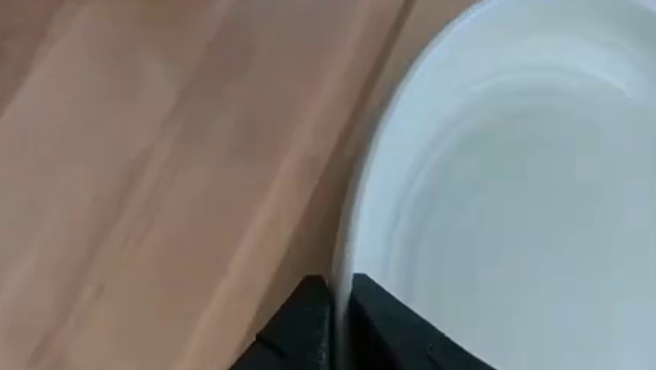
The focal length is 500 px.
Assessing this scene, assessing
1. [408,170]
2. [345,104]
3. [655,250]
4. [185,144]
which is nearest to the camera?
[408,170]

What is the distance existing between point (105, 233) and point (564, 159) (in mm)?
204

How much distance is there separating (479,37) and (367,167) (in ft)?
0.185

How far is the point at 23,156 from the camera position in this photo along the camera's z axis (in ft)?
0.762

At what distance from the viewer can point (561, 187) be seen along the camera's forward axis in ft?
0.551

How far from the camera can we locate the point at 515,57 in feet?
0.511

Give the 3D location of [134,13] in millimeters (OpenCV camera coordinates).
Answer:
(-107, -95, 273)

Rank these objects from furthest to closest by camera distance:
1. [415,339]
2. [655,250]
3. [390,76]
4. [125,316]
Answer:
[390,76] > [125,316] > [655,250] > [415,339]

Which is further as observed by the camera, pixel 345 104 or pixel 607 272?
pixel 345 104

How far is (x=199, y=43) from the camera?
28.7 cm

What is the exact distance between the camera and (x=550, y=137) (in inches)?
6.58

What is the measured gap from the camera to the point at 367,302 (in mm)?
88

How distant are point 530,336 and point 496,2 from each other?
98mm

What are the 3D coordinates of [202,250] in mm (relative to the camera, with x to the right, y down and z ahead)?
(-68, 35, 262)

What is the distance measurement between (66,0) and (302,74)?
0.449ft

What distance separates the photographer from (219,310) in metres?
0.260

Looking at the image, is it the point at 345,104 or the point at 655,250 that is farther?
the point at 345,104

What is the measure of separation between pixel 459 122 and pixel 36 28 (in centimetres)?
22.0

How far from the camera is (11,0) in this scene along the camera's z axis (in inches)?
9.64

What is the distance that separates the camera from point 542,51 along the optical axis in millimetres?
161

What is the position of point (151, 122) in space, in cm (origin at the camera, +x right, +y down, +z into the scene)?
(-9.5, -3.3, 26.4)

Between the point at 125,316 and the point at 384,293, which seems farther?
the point at 125,316

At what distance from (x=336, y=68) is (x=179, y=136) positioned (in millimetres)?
113
